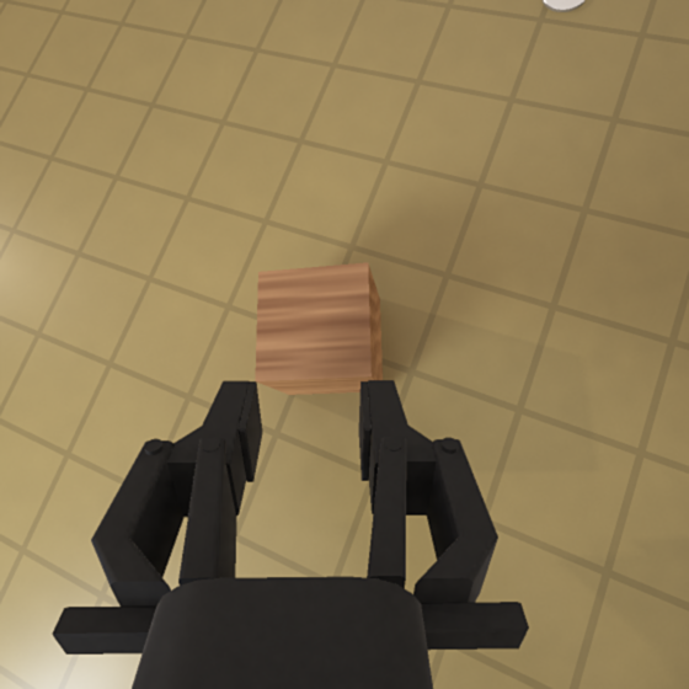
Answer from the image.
So is the point at (293, 263) left of the fingers, or right of them? Answer: left
from the fingertips, is the cube under 2 inches away Answer: yes
The point at (161, 144) right of the gripper? Answer: no
